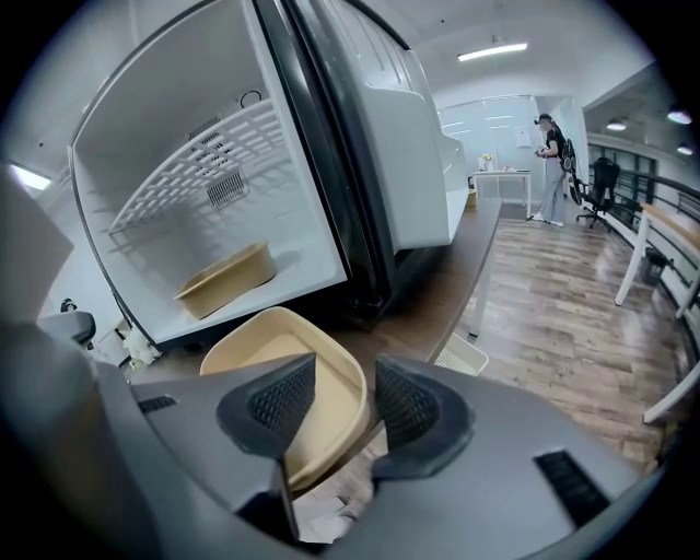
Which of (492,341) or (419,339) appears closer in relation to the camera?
(419,339)

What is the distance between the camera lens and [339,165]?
0.107 meters

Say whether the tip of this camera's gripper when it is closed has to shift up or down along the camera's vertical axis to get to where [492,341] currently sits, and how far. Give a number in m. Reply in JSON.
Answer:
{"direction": "down", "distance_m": 0.330}

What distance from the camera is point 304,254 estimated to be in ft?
0.935

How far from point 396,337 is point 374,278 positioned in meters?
0.066

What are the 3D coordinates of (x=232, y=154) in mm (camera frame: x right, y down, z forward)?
(-191, -197, 201)

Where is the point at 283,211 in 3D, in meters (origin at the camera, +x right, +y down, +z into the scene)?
(-0.141, -0.138, 0.334)

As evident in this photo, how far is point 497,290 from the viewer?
3.327ft

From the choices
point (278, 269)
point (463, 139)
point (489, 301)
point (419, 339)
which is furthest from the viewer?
point (463, 139)

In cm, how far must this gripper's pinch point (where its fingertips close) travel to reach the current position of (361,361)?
5.4

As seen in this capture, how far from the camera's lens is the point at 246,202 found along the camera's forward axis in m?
0.313

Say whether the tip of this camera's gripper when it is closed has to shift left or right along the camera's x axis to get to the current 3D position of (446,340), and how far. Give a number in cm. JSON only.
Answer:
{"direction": "right", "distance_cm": 10.8}

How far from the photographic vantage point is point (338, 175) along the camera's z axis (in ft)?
0.362

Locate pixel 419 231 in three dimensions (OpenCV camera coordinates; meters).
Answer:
(0.062, -0.038, 0.135)

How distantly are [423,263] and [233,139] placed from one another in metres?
0.341

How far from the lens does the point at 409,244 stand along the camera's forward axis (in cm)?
14.6

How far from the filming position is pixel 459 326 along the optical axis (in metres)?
0.895

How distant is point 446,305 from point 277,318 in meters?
0.190

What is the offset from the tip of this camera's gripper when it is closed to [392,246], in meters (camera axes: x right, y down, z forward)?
(0.046, -0.078, 0.038)

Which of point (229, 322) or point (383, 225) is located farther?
point (229, 322)

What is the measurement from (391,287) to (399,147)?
0.119 metres

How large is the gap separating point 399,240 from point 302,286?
0.122 metres

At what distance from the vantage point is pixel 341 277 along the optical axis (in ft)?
0.610

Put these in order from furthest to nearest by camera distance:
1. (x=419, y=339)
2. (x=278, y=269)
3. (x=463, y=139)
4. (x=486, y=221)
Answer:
(x=463, y=139) → (x=486, y=221) → (x=278, y=269) → (x=419, y=339)

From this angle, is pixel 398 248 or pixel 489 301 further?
pixel 489 301

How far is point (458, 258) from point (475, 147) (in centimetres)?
437.3

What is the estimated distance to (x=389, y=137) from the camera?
0.101m
